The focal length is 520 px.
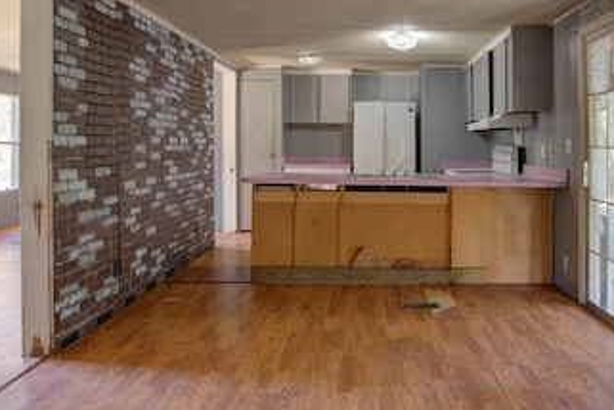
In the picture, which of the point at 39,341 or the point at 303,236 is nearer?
the point at 39,341

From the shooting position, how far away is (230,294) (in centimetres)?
453

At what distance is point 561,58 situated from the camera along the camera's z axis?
13.5 ft

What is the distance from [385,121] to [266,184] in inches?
117

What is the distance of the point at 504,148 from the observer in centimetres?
595

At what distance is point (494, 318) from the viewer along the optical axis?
375cm

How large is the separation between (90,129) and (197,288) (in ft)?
5.67

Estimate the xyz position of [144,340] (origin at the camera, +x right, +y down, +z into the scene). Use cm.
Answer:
(-100, 82, 356)

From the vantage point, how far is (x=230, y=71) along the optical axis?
7116 mm

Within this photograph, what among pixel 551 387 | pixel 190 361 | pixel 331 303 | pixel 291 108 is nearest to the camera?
pixel 551 387

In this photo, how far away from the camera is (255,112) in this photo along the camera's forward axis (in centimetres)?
726

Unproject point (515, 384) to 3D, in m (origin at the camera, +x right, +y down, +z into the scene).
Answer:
(1.09, 0.91, 2.76)

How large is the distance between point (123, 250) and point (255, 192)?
1269 millimetres

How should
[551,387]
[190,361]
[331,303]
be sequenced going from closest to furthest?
[551,387]
[190,361]
[331,303]

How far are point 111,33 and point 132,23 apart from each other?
0.36m

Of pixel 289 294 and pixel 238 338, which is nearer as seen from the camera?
pixel 238 338

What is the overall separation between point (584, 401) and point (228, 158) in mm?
5633

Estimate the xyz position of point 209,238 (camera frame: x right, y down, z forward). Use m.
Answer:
(-1.08, 0.34, 6.23)

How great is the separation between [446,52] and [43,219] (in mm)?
4612

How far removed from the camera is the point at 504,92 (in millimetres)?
4733

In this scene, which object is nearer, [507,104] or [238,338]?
[238,338]

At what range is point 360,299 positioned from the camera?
14.2 feet

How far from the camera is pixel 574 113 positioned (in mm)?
3866
